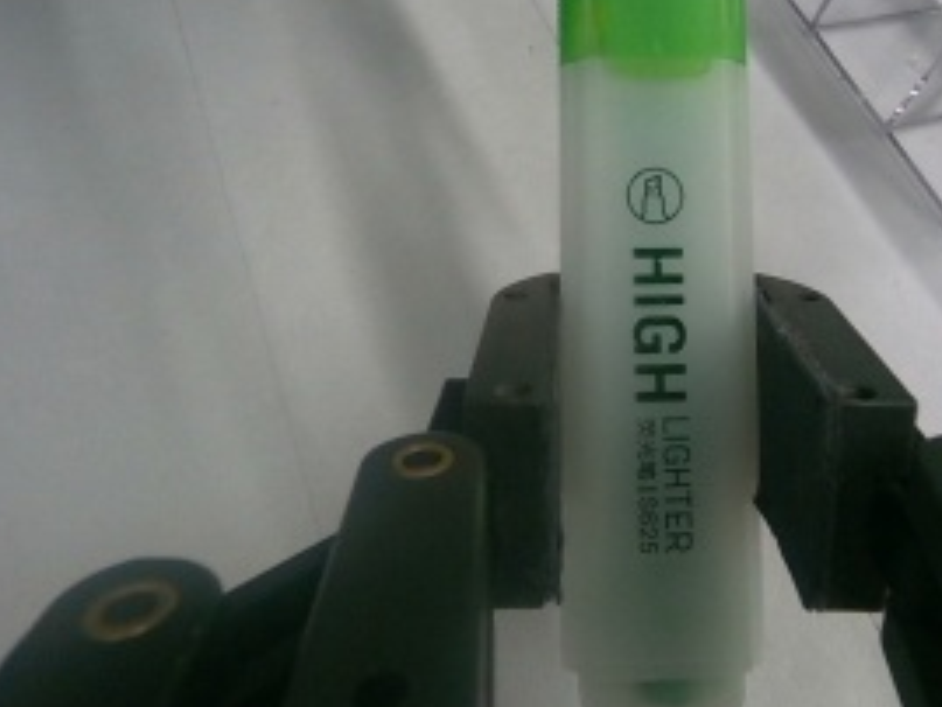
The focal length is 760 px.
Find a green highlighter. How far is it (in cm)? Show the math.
Position in the image: (656, 393)
Opposite edges: (563, 298), (752, 295)
Span in the image = sqrt((752 - 563)^2 + (298 - 295)^2) = 189 px
Actual span ≈ 2.0 cm
Distance = focal length * actual span / span in the image = 760 * 2.0 / 189 = 8.0 cm
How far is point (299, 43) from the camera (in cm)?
18.9
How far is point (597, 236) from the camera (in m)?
0.078
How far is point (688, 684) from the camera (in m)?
0.076
